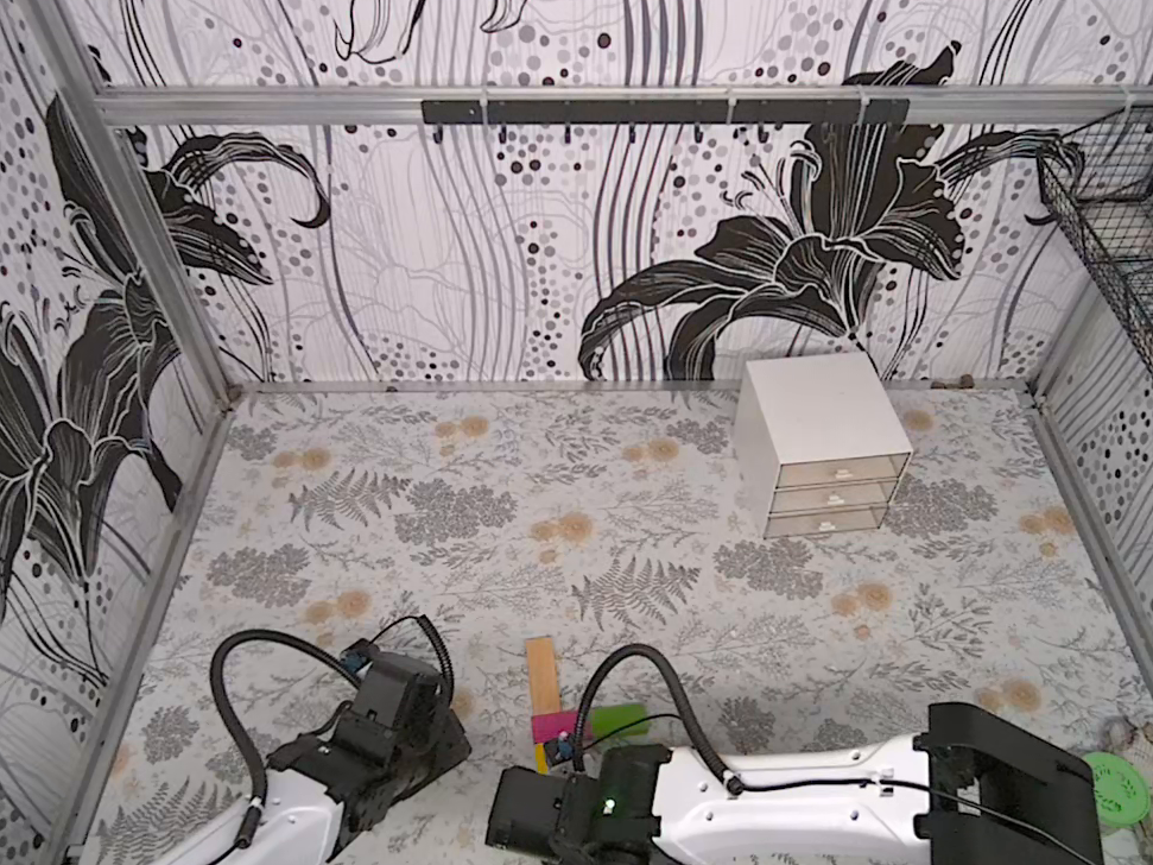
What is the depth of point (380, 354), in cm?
124.3
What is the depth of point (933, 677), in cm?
95.3
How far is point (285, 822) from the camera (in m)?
0.565
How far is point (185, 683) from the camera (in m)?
0.957
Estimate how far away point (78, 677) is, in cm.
95.3
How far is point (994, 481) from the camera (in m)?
1.132
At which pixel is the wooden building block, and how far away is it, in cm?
(543, 661), 95.6 cm
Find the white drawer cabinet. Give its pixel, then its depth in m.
(823, 443), 0.981 m
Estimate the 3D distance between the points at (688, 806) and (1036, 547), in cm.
71.9
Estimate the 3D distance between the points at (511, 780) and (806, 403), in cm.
57.5
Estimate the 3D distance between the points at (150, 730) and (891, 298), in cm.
104.4
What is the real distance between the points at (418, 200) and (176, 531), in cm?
53.6
